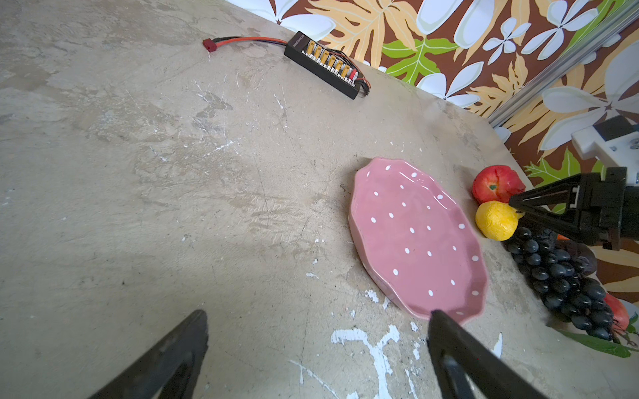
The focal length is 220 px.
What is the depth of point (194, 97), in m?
0.246
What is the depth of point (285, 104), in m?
0.308
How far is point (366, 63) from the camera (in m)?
0.544
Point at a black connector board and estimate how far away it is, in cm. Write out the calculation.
Pixel: (324, 63)
Edge pixels: (290, 40), (359, 86)
Apparent size = sqrt((359 - 290)**2 + (86 - 40)**2) = 83 px
Physical size ~ 13.5 cm
Depth = focal length * physical size / apparent size = 220 * 13.5 / 83 = 35.8 cm
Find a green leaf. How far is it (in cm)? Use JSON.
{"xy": [416, 65], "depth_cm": 56.6}
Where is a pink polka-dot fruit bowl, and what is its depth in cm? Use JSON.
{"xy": [413, 236], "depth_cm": 27.1}
